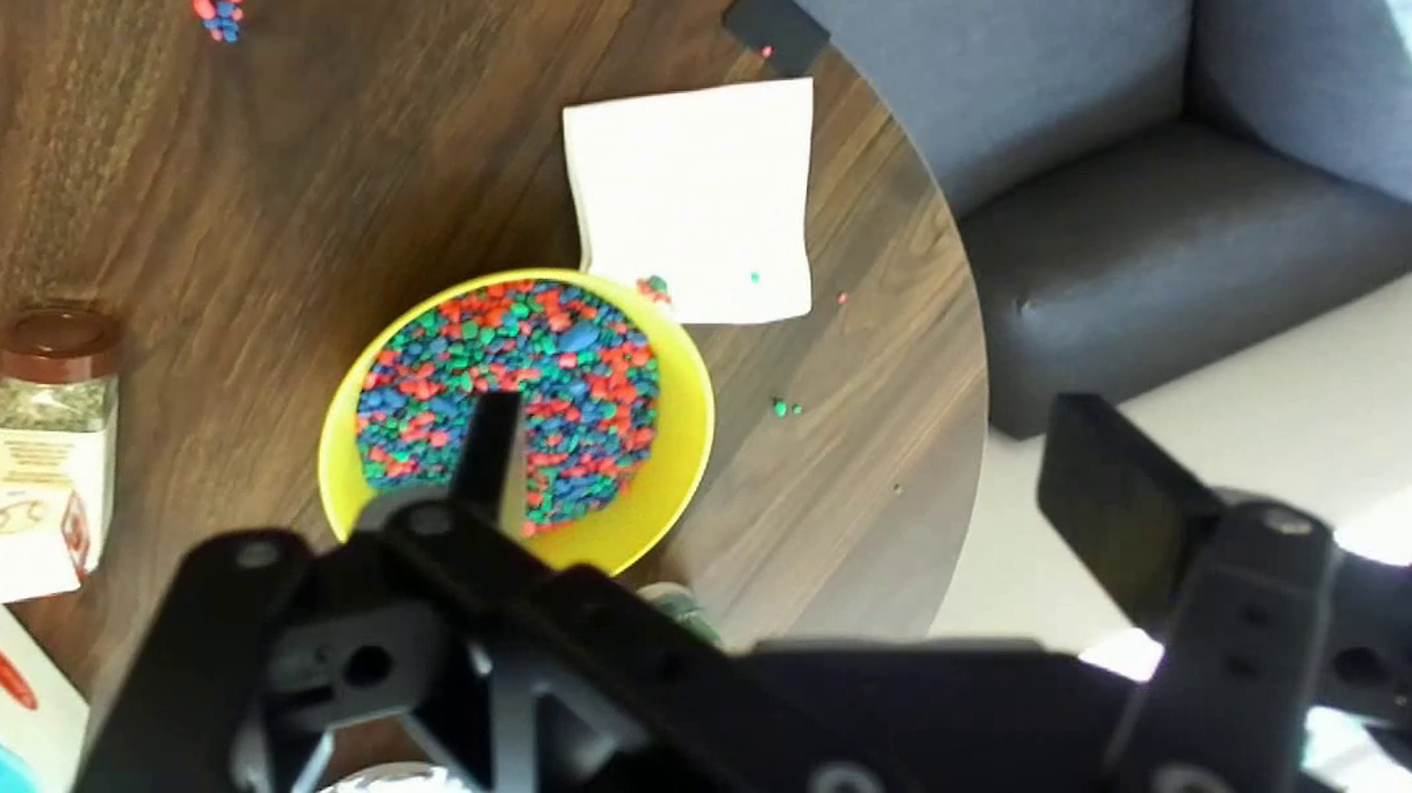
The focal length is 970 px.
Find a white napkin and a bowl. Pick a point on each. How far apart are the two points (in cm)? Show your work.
White napkin: at (690, 159), depth ≈ 45.4 cm
Bowl: at (620, 531), depth ≈ 47.3 cm
Offset across the image ≈ 18.2 cm
Depth offset = 47.3 - 45.4 = 1.9 cm
Total distance = sqrt(offset across the image^2 + depth offset^2) = sqrt(18.2^2 + 1.9^2) = 18.3 cm
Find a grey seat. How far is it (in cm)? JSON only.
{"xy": [1128, 19], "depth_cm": 124.3}
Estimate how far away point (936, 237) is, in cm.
52.1
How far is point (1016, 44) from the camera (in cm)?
120.8
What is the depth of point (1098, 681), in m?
0.09
